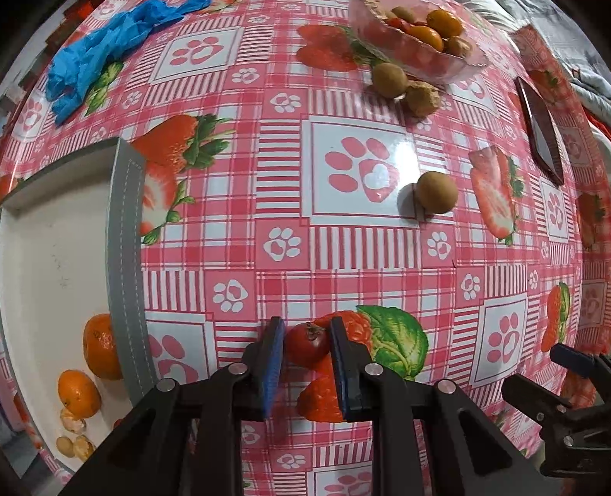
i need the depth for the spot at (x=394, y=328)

around 0.130 m

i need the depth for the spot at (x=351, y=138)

around 0.137 m

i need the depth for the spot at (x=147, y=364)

around 0.108 m

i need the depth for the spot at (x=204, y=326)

around 0.121 m

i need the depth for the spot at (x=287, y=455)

around 0.117 m

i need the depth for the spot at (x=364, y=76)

around 0.143 m

